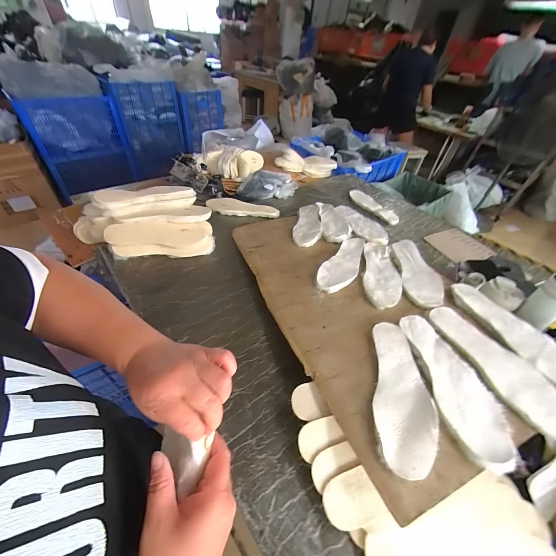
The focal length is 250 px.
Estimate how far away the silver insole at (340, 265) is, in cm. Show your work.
Opposite edges: (364, 242), (319, 289)
Real size ~ 19.1 cm
Size in pixels = sqrt((364 - 319)**2 + (289 - 242)**2) = 65 px
Distance = focal length * real size / size in pixels = 250 * 19.1 / 65 = 73.5 cm
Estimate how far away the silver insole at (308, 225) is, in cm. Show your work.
Opposite edges: (307, 205), (307, 247)
Real size ~ 15.2 cm
Size in pixels = 247 - 205 = 42 px
Distance = focal length * real size / size in pixels = 250 * 15.2 / 42 = 90.5 cm
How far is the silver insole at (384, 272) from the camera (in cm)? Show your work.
Opposite edges: (374, 242), (387, 309)
Real size ~ 18.8 cm
Size in pixels = sqrt((387 - 374)**2 + (309 - 242)**2) = 68 px
Distance = focal length * real size / size in pixels = 250 * 18.8 / 68 = 69.1 cm
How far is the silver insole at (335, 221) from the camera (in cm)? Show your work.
Opposite edges: (331, 204), (331, 242)
Real size ~ 13.8 cm
Size in pixels = 242 - 204 = 38 px
Distance = focal length * real size / size in pixels = 250 * 13.8 / 38 = 90.8 cm
